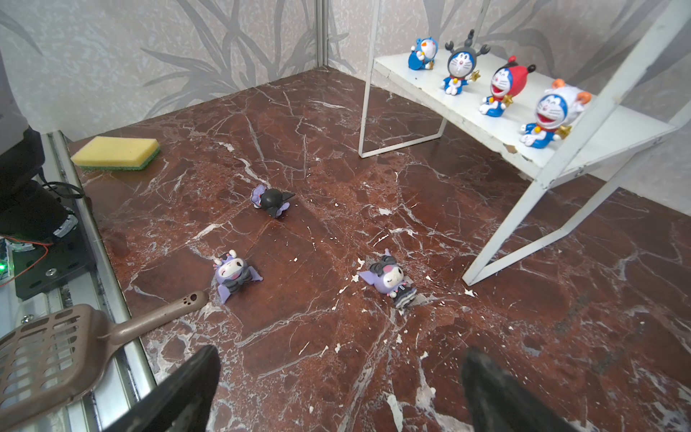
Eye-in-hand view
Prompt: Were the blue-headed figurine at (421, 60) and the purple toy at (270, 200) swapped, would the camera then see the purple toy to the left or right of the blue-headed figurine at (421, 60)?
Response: Right.

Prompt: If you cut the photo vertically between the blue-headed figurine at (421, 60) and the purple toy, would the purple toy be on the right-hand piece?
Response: No.

